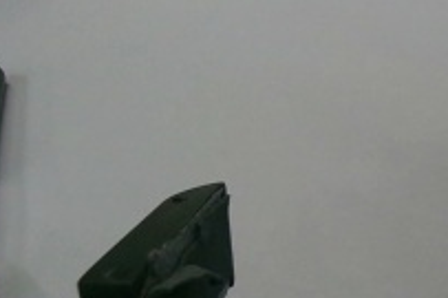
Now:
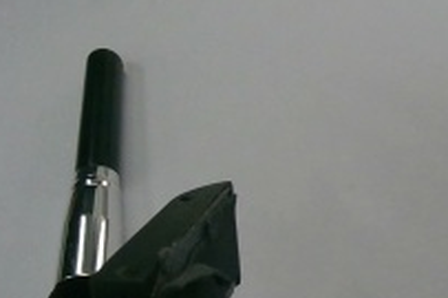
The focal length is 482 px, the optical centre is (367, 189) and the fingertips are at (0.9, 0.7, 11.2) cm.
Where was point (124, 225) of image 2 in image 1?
out of view
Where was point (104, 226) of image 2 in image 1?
out of view
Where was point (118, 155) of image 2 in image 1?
out of view
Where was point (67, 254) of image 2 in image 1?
out of view
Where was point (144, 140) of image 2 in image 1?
[22, 139]
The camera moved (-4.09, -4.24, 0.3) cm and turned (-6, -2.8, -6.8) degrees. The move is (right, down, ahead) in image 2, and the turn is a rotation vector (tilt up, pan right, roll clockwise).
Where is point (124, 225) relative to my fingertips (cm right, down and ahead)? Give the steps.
Match in image 1: out of view, so can't triangulate
Depth: about 19.9 cm
Right of the camera = (x - centre x) * depth / focal length = (124 - 367) * 19.9 / 482 = -10.0 cm
Down from the camera = (y - centre y) * depth / focal length = (225 - 189) * 19.9 / 482 = 1.5 cm
Offset = (right, down, depth) - fingertips = (-10.0, 1.5, 19.9) - (0.9, 0.7, 11.2) = (-10.9, 0.8, 8.7) cm
Would the fingertips close on that exact spot? no
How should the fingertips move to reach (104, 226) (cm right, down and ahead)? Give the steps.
Match in image 1: out of view, so can't triangulate
Depth: about 18.2 cm
Right of the camera = (x - centre x) * depth / focal length = (104 - 367) * 18.2 / 482 = -9.9 cm
Down from the camera = (y - centre y) * depth / focal length = (226 - 189) * 18.2 / 482 = 1.4 cm
Offset = (right, down, depth) - fingertips = (-9.9, 1.4, 18.2) - (0.9, 0.7, 11.2) = (-10.8, 0.7, 7.0) cm
Would the fingertips close on that exact spot? no
